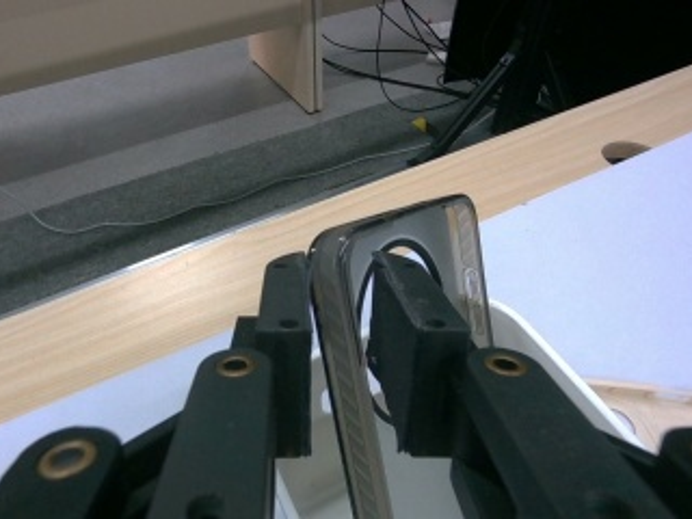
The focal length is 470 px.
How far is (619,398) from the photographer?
0.251 m

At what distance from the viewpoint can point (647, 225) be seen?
0.347 m

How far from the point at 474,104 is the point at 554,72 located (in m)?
0.228

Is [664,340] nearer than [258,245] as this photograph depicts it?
Yes

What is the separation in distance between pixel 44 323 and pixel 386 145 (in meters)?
1.423

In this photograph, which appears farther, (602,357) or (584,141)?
(584,141)

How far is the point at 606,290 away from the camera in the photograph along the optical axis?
30.4cm

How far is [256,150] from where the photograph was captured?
5.237 feet

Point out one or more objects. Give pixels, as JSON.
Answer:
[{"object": "grey phone case", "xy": [338, 334]}]

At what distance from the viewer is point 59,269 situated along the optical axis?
3.988ft

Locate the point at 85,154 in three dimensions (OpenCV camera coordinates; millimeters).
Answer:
(-927, -374, 1584)

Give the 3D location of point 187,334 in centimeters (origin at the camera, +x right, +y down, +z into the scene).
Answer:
(-10.4, 4.9, 29.7)

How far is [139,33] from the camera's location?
1289mm

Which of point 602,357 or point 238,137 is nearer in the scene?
point 602,357

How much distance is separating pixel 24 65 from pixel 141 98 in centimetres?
68.9

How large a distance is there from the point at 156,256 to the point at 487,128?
3.785ft

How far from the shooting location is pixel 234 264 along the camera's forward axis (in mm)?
341

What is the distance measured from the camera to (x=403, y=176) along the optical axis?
1.381 feet
